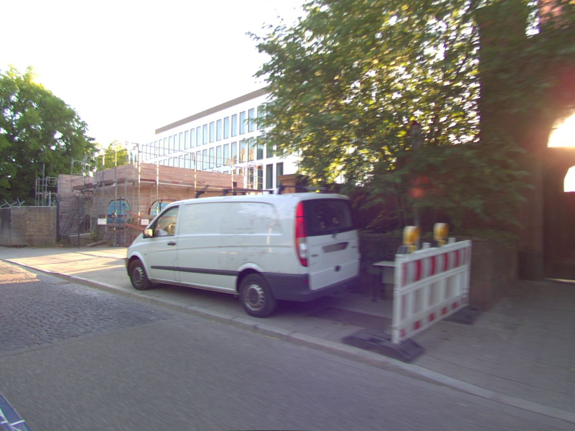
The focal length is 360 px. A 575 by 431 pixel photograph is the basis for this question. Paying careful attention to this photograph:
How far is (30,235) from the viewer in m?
18.9

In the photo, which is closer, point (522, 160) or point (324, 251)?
point (324, 251)

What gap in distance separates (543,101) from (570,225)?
441cm

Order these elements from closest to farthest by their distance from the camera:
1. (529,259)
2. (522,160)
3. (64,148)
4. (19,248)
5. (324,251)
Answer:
(324,251)
(522,160)
(529,259)
(19,248)
(64,148)

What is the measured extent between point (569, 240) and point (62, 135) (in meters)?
44.8

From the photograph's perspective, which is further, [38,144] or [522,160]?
[38,144]

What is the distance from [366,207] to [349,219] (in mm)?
429

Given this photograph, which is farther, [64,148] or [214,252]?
[64,148]

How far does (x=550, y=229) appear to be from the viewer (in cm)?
810

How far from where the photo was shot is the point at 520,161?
619 centimetres

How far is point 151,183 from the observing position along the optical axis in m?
20.2

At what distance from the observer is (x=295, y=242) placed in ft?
16.2

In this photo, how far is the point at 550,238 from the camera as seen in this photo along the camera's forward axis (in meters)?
8.09

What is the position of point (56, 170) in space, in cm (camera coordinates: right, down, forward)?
(-2497, -470, 3776)

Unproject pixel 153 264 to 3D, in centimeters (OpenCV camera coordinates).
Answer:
(-267, 95, 703)

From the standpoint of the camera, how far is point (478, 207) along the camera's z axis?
5.11m

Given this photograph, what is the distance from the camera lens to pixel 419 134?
5.75 metres

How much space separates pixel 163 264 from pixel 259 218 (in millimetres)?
2563

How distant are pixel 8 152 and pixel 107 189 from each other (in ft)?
92.1

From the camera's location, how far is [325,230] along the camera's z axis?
16.8 feet

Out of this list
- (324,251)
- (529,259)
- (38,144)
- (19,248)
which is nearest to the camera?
(324,251)

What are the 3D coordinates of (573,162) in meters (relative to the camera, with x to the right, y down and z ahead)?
(6.06, -1.09, 7.88)

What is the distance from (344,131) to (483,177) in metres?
2.16
